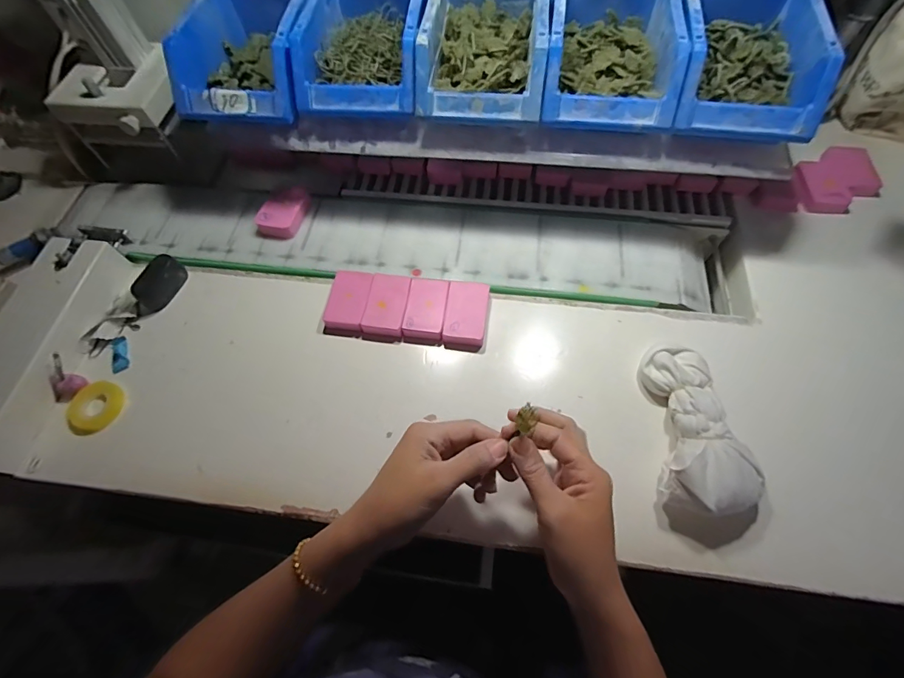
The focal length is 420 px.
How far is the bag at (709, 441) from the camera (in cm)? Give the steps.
Edge pixels: (652, 349), (735, 514)
True size ≈ 16.8 cm
Size in pixels = √((735 − 652)² + (514 − 349)²) = 185 px
Depth = focal length × true size / size in pixels = 420 × 16.8 / 185 = 38.1 cm
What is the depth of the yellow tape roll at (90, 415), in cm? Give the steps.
Edge pixels: (66, 408), (123, 407)
True size ≈ 5.9 cm
Size in pixels = √((123 − 66)² + (408 − 407)²) = 57 px
Depth = focal length × true size / size in pixels = 420 × 5.9 / 57 = 43.5 cm
